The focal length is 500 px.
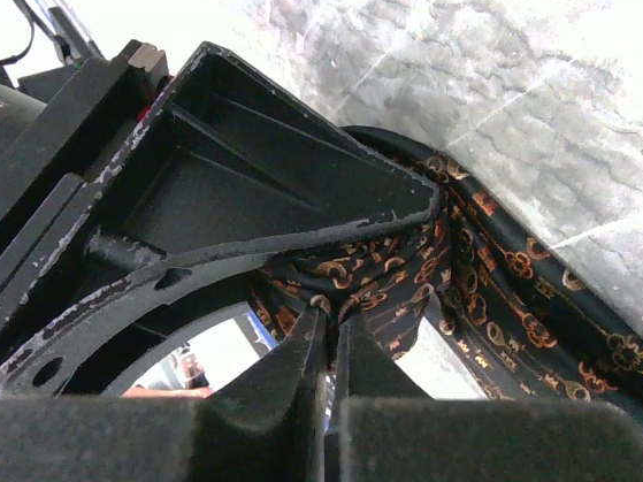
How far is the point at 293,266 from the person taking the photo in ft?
0.456

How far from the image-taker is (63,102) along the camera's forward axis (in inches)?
5.31

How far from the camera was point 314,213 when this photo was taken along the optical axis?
137 mm

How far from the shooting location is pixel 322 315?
0.130 m

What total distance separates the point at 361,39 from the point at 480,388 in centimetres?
13.2

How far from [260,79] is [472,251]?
0.269 feet

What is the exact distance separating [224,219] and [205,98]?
36 mm

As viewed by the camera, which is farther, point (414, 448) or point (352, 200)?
point (352, 200)

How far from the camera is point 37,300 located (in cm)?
11.2

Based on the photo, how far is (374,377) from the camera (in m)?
0.087

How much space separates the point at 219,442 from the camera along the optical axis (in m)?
0.038

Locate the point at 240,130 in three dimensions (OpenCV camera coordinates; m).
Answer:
(-0.023, -0.031, 0.145)

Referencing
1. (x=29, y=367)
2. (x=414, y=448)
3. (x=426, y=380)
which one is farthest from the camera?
(x=426, y=380)

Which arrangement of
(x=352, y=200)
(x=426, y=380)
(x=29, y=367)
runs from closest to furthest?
(x=29, y=367) → (x=352, y=200) → (x=426, y=380)

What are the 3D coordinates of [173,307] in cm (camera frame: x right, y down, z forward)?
(-4.7, 2.1, 16.4)

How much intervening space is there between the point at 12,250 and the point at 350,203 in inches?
3.16

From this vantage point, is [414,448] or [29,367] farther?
[29,367]

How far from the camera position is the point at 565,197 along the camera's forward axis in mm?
123

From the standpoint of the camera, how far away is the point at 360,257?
13.9 centimetres

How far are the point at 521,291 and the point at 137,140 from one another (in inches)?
4.49

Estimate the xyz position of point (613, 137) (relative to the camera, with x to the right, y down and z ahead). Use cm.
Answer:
(6.5, -2.3, 10.7)

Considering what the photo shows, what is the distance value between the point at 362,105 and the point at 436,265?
0.064m

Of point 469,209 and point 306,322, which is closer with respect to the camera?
point 306,322
